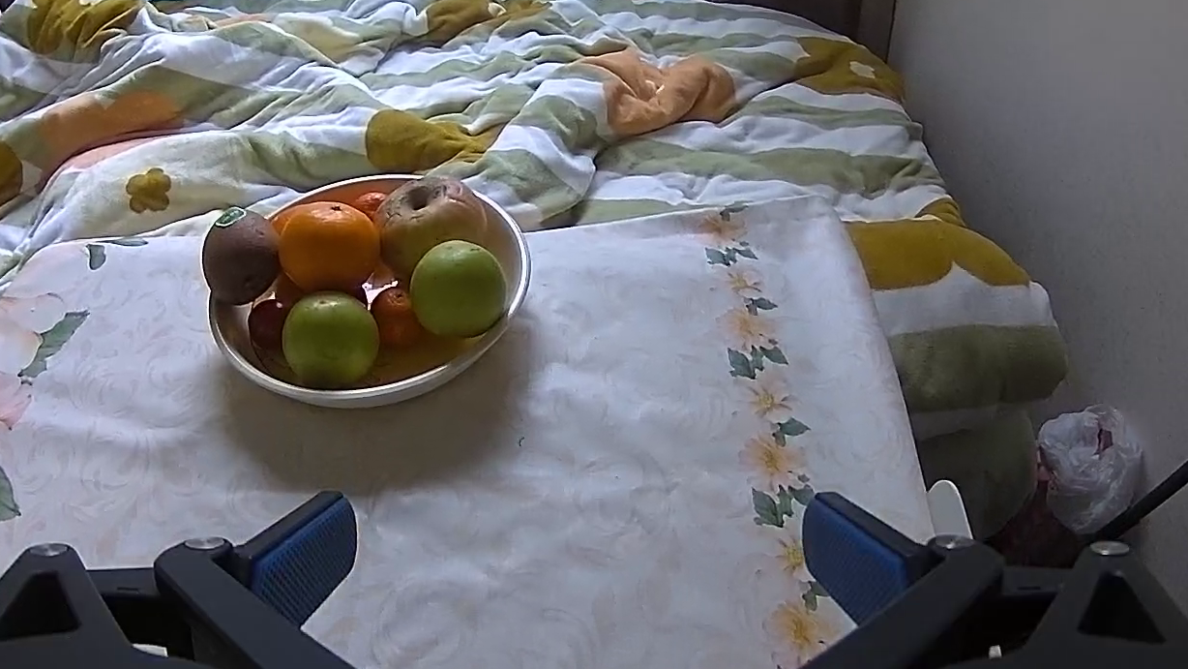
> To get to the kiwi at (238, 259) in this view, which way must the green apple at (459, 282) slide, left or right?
left
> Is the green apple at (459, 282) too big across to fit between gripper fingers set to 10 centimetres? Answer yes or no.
no
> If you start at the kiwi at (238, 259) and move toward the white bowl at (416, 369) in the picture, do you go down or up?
down
